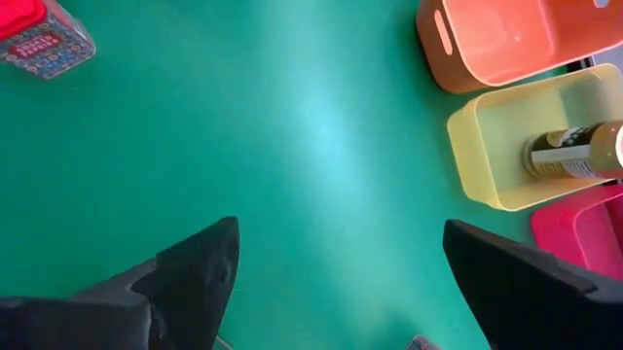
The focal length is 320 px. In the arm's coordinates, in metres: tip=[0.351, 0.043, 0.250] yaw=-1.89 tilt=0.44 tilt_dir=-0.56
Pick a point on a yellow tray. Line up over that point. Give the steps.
Yellow tray: at (571, 100)
Where the gripper would land: (300, 207)
Error right in the picture: about 0.343 m
Error up in the picture: about 0.135 m
Picture right, in the arm's axes = (cos(yaw), sin(yaw)) = (cos(-1.89), sin(-1.89)) = (-0.314, -0.949)
Picture up, in the arm's axes = (-sin(yaw), cos(yaw)) = (0.949, -0.314)
Move = error right * picture right + error up * picture up = 0.343 * (-0.314, -0.949) + 0.135 * (0.949, -0.314) = (0.020, -0.368) m
Goal = tip + move = (0.351, 0.043) + (0.020, -0.368) = (0.371, -0.325) m
Distance to move = sqrt(0.020^2 + (-0.368)^2) = 0.369 m
Lined up before moving (within 0.02 m)? 0.369 >= 0.02, so no
